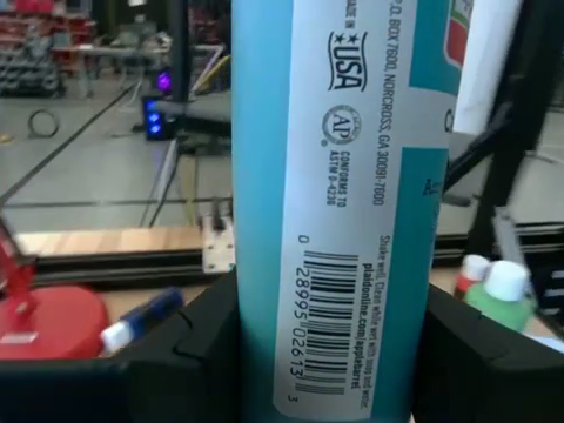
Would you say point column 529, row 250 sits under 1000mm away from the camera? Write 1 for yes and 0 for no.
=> 1
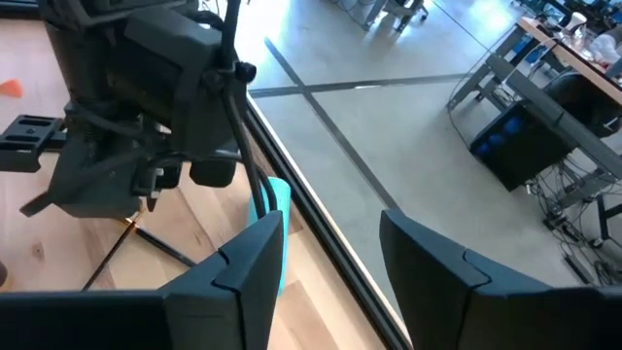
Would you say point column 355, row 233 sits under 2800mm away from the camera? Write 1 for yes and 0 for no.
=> 1
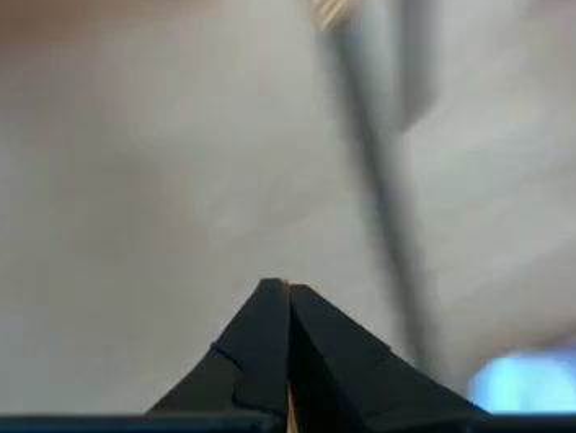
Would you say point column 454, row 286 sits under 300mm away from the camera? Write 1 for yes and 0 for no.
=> 1
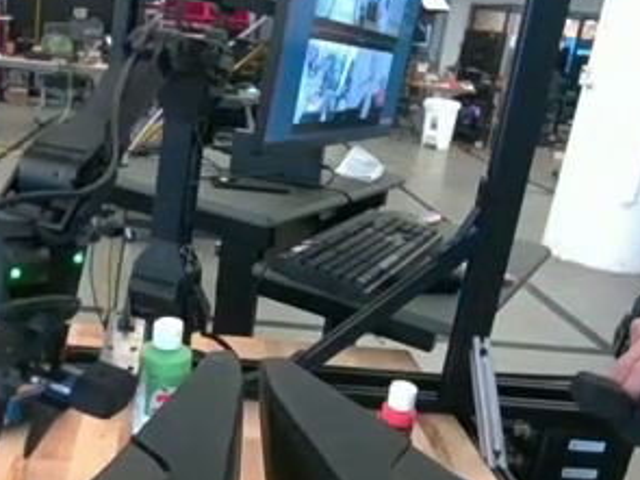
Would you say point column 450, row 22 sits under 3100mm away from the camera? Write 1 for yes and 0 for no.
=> 0
